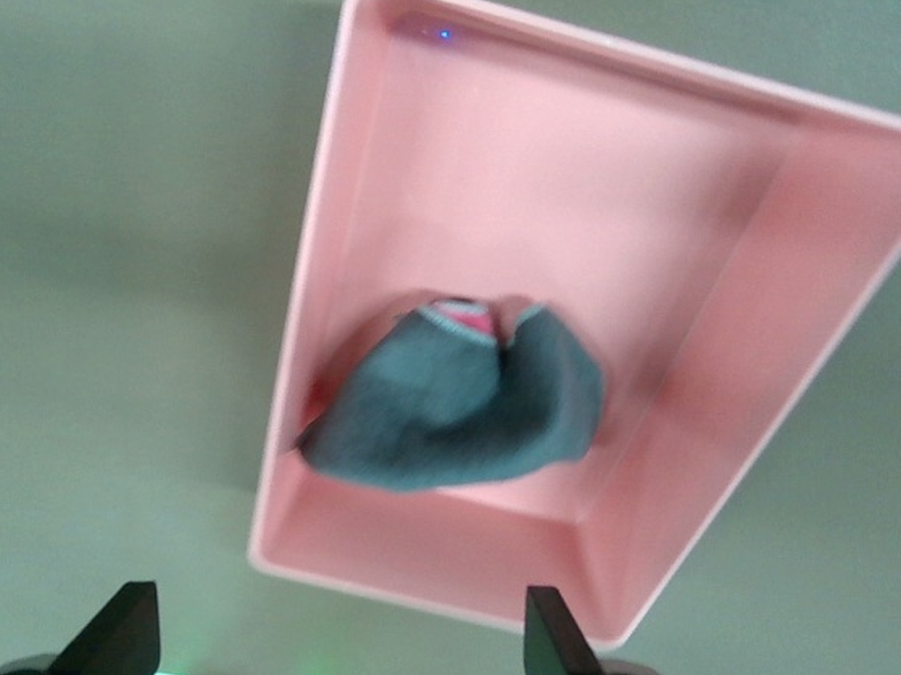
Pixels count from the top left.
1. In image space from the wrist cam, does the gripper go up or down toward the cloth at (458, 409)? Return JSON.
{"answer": "up"}
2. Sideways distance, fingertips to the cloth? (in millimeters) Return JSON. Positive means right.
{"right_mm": 55}
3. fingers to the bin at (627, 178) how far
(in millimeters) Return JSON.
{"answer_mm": 283}
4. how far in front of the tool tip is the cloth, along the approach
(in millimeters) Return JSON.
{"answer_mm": 221}
